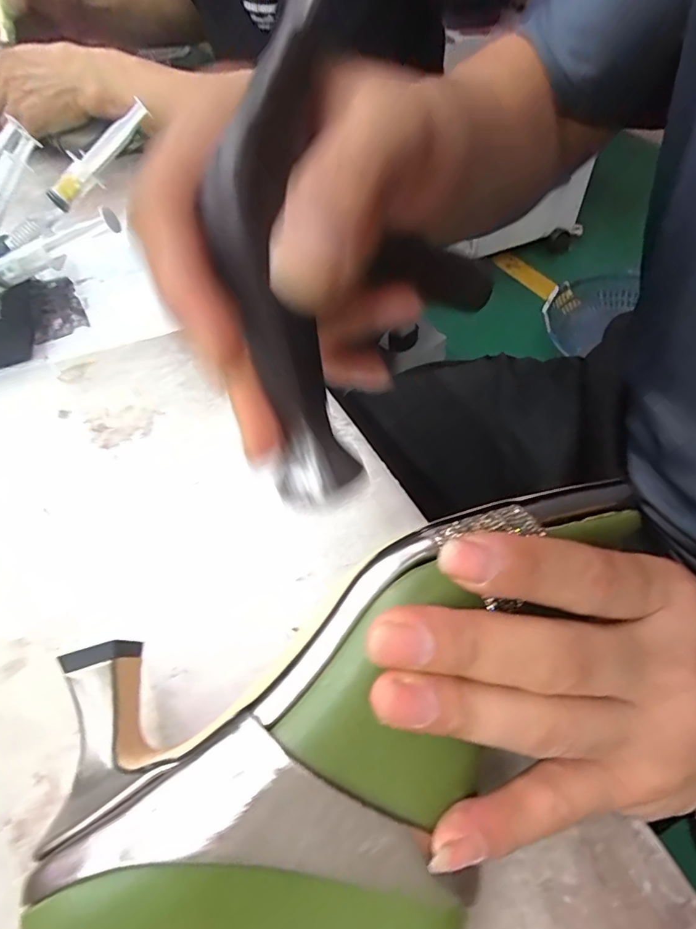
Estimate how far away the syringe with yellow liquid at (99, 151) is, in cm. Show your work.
Edges: (146, 108), (53, 203)
Physical span ≈ 9.2 cm
Apparent span = √((146 − 53)² + (203 − 108)²) = 133 px
Focal length ≈ 480 px
Distance from the camera = focal length × physical span ÷ apparent span = 480 × 9.2 ÷ 133 = 33.2 cm
